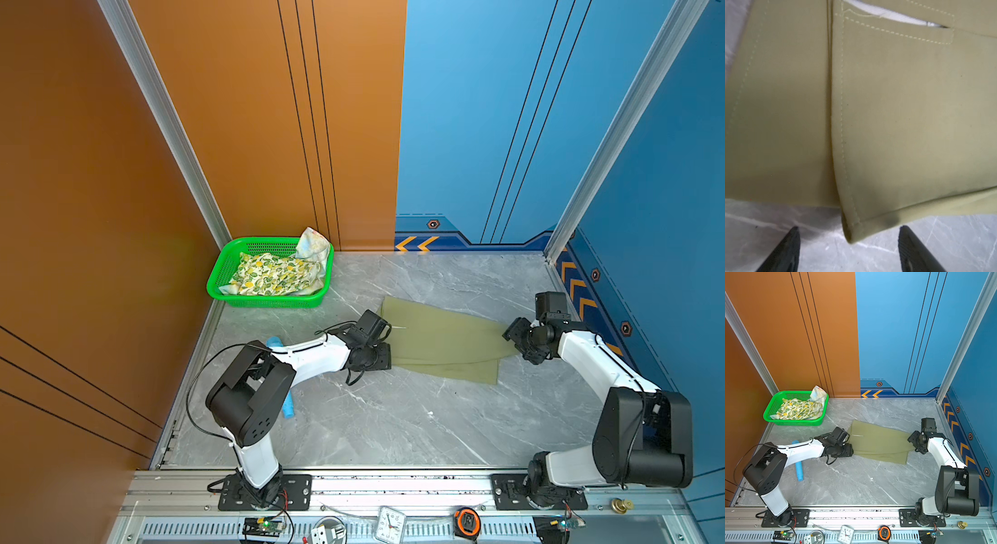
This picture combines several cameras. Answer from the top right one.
sideways alignment to the skirt at pixel x=901, y=113: Right 3 cm
fingers to the skirt at pixel x=901, y=113 forward along the gripper's axis: 4 cm
up/down move to align with the skirt at pixel x=901, y=113 (tool frame): Up 5 cm
